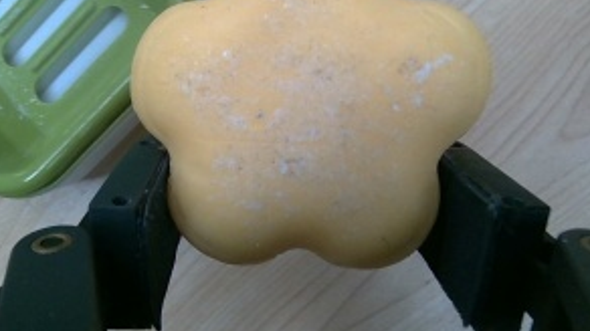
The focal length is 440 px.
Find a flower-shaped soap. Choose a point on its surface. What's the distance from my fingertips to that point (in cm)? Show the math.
Where the fingertips would meet: pixel (289, 165), depth ≈ 11.2 cm
Flower-shaped soap: pixel (312, 77), depth ≈ 7.3 cm
Forward = object depth - fingertip depth = 7.3 - 11.2 = -3.9 cm
Right of the fingertips ≈ 0.0 cm
Down from the fingertips ≈ -1.5 cm
Total distance = √(forward² + right² + down²) = √((-3.9)² + 0.0² + (-1.5)²) = 4.2 cm
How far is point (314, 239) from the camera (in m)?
0.079
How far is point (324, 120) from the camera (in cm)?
7.4
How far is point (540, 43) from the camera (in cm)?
14.3
